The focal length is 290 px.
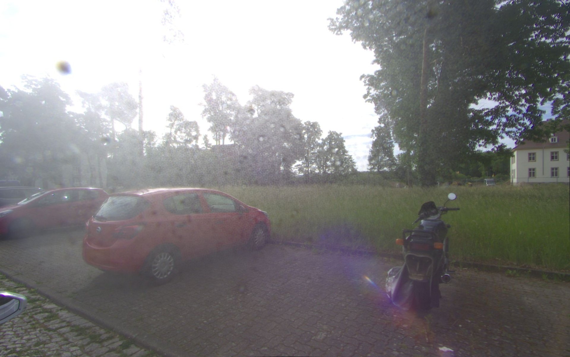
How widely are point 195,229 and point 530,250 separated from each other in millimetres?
5833

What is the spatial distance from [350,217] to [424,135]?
1734cm

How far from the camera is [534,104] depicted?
2099 centimetres

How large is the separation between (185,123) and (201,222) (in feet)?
249

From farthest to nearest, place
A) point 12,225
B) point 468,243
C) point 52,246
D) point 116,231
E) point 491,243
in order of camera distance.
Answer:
point 12,225 → point 52,246 → point 468,243 → point 491,243 → point 116,231

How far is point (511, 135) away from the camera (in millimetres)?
23649

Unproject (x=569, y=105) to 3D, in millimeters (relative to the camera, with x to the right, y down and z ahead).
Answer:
(37223, -9833, 38157)

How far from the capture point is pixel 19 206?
9.06 m

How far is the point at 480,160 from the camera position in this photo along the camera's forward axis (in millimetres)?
22041

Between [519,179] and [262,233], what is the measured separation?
90.7m

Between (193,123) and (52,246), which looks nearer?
(52,246)

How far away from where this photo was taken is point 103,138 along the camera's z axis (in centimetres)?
7375

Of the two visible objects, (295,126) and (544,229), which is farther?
(295,126)

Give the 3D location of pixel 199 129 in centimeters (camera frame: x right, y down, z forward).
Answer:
(-2251, -1349, 7596)

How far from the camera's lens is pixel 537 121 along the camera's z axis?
2105 cm

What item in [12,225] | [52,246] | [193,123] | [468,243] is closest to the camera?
[468,243]

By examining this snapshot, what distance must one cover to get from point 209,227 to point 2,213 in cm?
808

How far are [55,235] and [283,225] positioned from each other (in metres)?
7.54

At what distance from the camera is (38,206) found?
30.9 feet

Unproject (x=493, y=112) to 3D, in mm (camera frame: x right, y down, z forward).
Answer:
(16481, -5451, 23045)

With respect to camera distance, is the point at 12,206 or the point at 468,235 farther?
the point at 12,206

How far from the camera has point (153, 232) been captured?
4.51m

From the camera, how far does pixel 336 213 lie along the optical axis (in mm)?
7940
